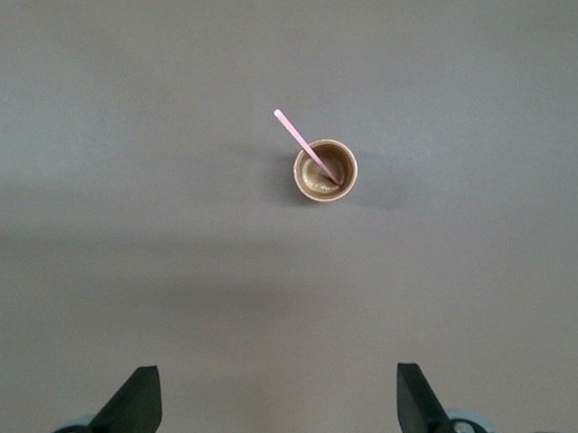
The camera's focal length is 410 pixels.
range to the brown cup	60 centimeters
